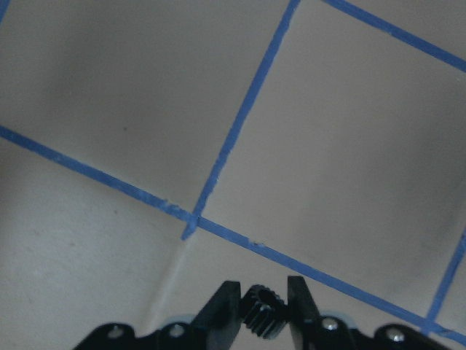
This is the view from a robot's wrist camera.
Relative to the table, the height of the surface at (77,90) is 0 millimeters.
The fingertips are 152 millimeters off the table.
